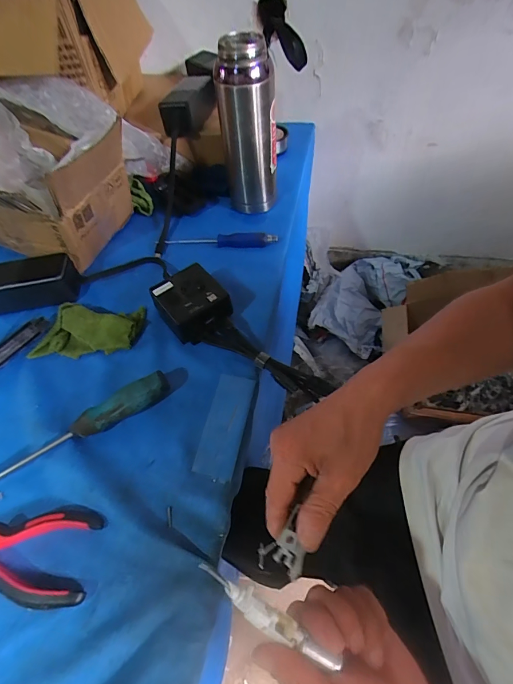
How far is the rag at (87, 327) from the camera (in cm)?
46.2
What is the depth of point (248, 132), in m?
0.498
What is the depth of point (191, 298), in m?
0.425
